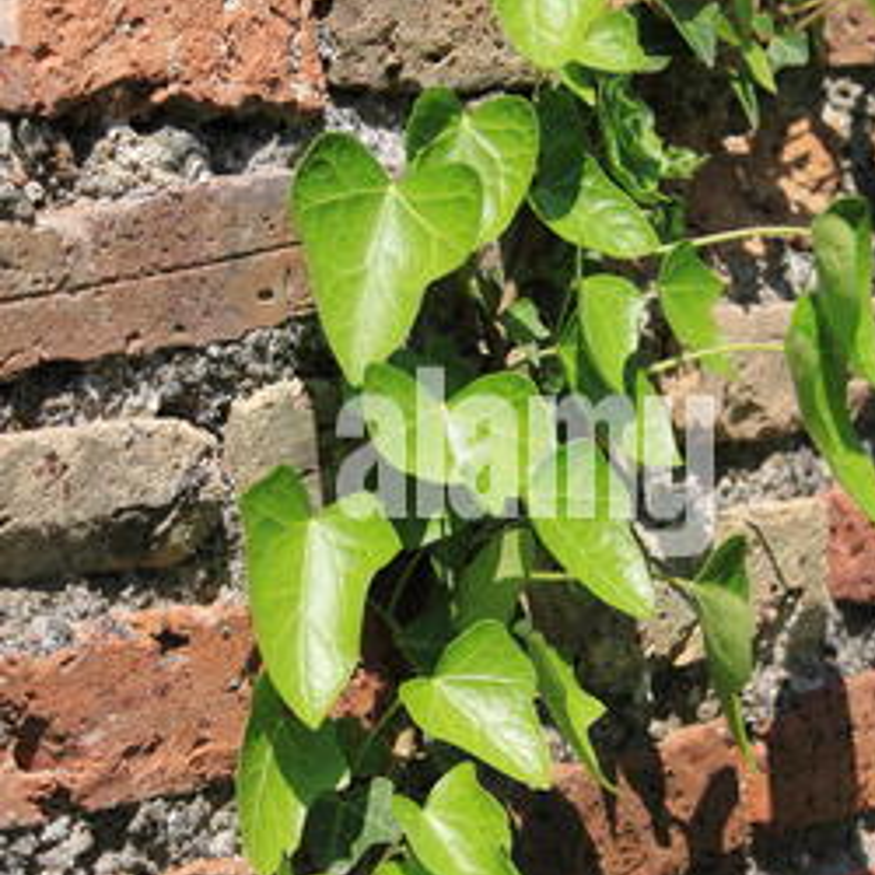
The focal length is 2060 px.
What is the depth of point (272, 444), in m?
1.217
